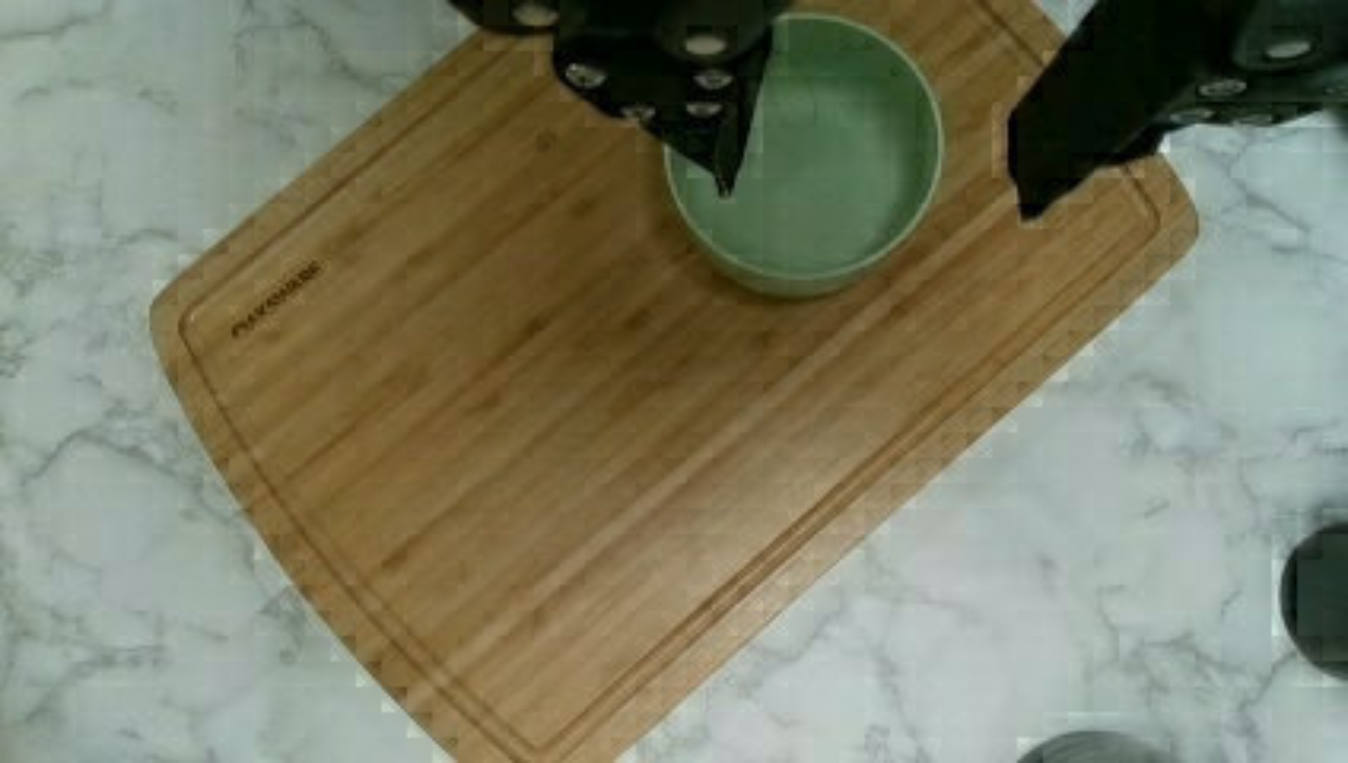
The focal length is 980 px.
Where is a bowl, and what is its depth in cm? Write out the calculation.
Position in the image: (812, 157)
Opposite edges: (720, 266), (905, 56)
Apparent span = √((905 - 720)² + (266 - 56)²) = 280 px
Real span ≈ 12.1 cm
Depth = focal length × real span / apparent span = 980 × 12.1 / 280 = 42.4 cm
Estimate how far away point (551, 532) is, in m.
0.43
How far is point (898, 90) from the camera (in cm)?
42.5
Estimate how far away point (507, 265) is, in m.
0.45
